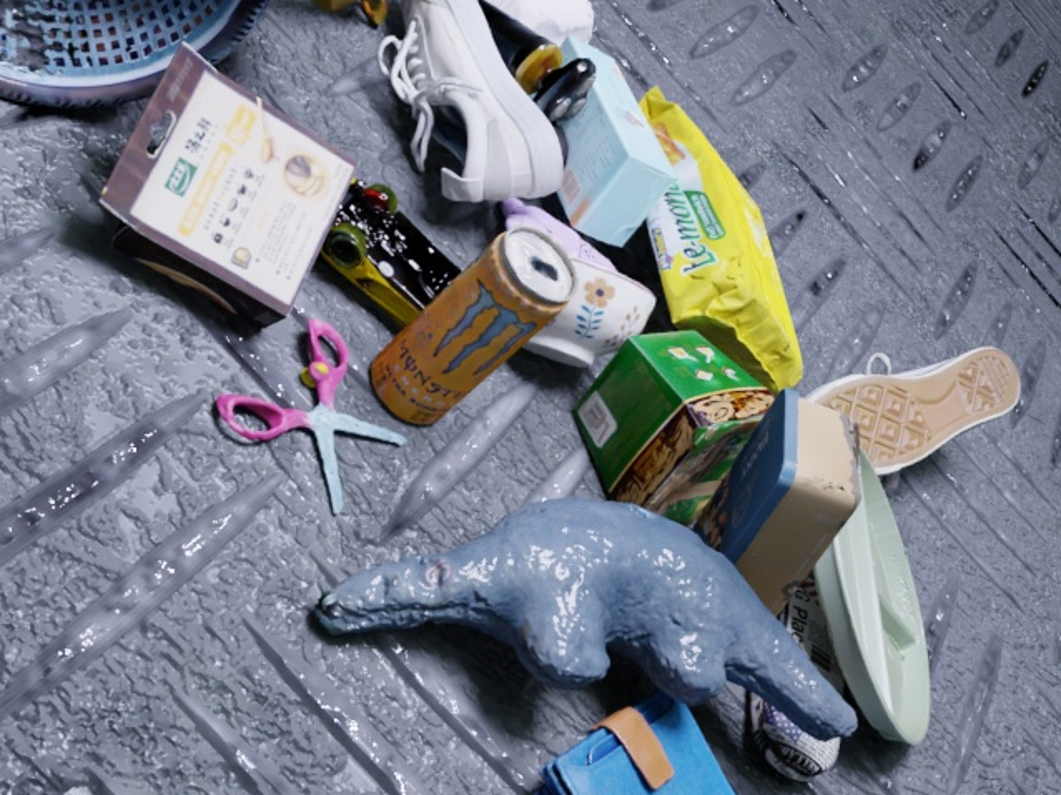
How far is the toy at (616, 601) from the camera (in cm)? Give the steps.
Endpoints: (310, 611), (855, 713)
Physical size ≈ 33.5 cm
Apparent size = √((855 - 310)² + (713 - 611)²) = 554 px
Focal length ≈ 1530 px
Distance = focal length × physical size / apparent size = 1530 × 33.5 / 554 = 92.5 cm
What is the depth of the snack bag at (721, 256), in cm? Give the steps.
Endpoints: (674, 101), (750, 372)
Physical size ≈ 22.4 cm
Apparent size = √((750 - 674)² + (372 - 101)²) = 281 px
Distance = focal length × physical size / apparent size = 1530 × 22.4 / 281 = 122.0 cm
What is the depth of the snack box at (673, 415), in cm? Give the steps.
Endpoints: (717, 346), (611, 498)
Physical size ≈ 13.0 cm
Apparent size = √((717 - 611)² + (498 - 346)²) = 185 px
Distance = focal length × physical size / apparent size = 1530 × 13.0 / 185 = 107.5 cm
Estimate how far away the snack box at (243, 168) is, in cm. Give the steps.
Endpoints: (130, 136), (321, 246)
Physical size ≈ 12.9 cm
Apparent size = √((321 - 130)² + (246 - 136)²) = 220 px
Distance = focal length × physical size / apparent size = 1530 × 12.9 / 220 = 89.7 cm
